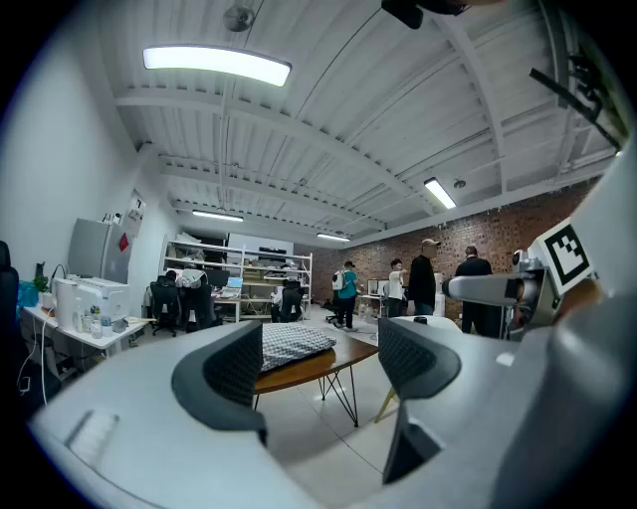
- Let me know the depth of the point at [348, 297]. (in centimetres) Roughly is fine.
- 336cm.
